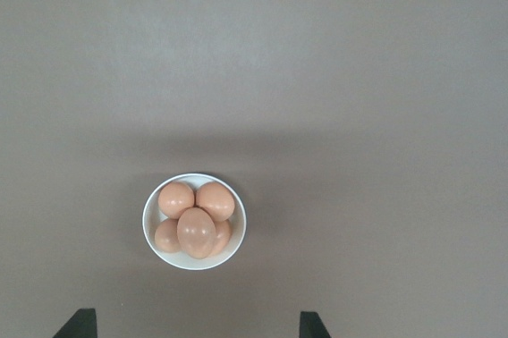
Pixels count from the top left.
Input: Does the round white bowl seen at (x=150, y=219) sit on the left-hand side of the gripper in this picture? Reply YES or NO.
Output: YES
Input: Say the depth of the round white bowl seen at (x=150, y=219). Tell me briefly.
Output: About 410 millimetres.
